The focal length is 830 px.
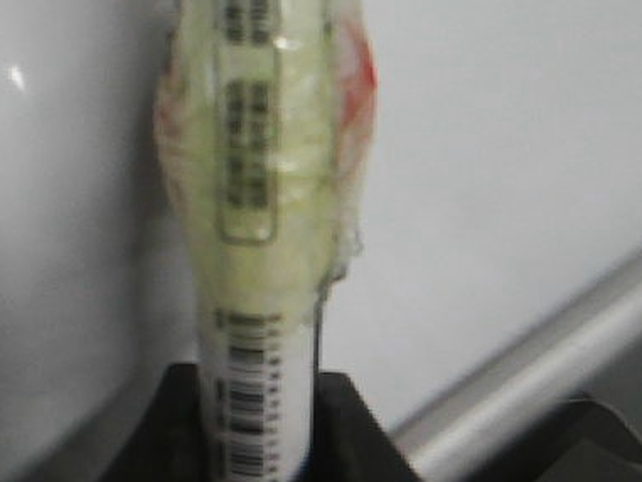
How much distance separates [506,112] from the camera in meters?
0.141

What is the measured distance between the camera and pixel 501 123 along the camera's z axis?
0.141 meters

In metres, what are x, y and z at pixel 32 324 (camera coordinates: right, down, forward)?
(-0.041, 0.012, 0.116)

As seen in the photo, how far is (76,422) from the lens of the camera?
0.125 metres

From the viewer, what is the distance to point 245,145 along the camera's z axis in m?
0.079

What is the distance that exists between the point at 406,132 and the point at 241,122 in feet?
0.195

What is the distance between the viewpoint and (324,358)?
0.141m

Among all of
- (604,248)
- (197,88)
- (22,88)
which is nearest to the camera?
(197,88)

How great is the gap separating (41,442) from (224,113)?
0.070 meters

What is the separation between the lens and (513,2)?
13.4 centimetres

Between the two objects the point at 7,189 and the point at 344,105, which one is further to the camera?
the point at 7,189

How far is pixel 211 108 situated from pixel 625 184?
106 millimetres

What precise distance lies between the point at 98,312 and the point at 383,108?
53 mm

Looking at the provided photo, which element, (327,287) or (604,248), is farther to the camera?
(604,248)

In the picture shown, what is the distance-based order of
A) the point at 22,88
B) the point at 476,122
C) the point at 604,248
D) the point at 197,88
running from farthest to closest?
1. the point at 604,248
2. the point at 476,122
3. the point at 22,88
4. the point at 197,88

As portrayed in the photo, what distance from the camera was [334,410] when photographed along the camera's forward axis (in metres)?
0.101

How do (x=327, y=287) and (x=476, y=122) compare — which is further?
(x=476, y=122)

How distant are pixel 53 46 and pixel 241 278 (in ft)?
0.141

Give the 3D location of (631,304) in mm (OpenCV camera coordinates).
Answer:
(61, 12, 170)

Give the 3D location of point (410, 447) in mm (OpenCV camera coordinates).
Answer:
(16, 37, 156)

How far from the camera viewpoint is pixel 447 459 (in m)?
0.159

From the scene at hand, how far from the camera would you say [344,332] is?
14.1cm

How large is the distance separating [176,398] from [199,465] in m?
0.013
